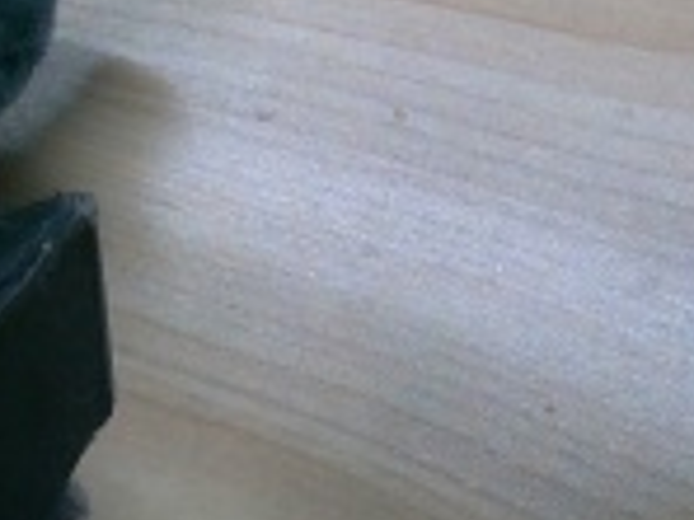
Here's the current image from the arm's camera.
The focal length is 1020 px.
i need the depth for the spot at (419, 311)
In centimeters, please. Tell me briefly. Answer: The depth of the spot at (419, 311) is 13.7 centimeters.
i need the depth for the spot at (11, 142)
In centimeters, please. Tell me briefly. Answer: The depth of the spot at (11, 142) is 15.4 centimeters.
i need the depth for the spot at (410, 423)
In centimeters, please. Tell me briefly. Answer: The depth of the spot at (410, 423) is 13.2 centimeters.
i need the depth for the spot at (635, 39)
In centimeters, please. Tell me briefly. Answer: The depth of the spot at (635, 39) is 15.1 centimeters.
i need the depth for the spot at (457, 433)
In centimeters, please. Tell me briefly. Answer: The depth of the spot at (457, 433) is 13.1 centimeters.
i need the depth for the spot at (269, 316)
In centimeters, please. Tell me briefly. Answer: The depth of the spot at (269, 316) is 13.9 centimeters.
